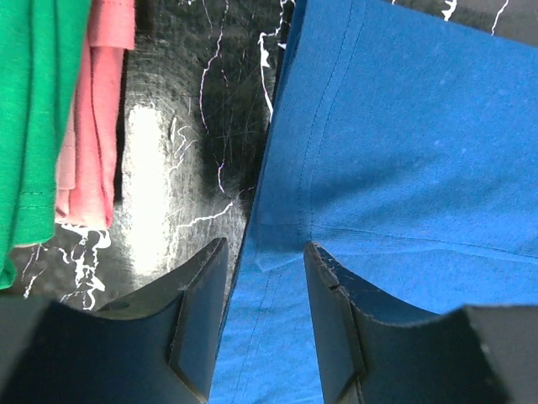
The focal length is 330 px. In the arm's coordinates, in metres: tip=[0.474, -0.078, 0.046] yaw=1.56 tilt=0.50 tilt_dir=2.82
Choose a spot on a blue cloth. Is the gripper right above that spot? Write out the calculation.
Blue cloth: at (400, 163)
Going straight down, the gripper lands at: (259, 227)
Error right in the image ≈ 0.077 m
Error up in the image ≈ 0.029 m
Image right, in the arm's axes = (cos(yaw), sin(yaw)) = (cos(1.56), sin(1.56)) = (0.011, 1.000)
Image up, in the arm's axes = (-sin(yaw), cos(yaw)) = (-1.000, 0.011)
Move = error right × image right + error up × image up = 0.077 × (0.011, 1.000) + 0.029 × (-1.000, 0.011) = (-0.028, 0.077) m
Goal = tip + move = (0.474, -0.078) + (-0.028, 0.077) = (0.446, -0.001) m
Distance to move = √((-0.028)² + 0.077²) = 0.082 m
Lined up (within 0.02 m)? 0.082 ≥ 0.02, so no
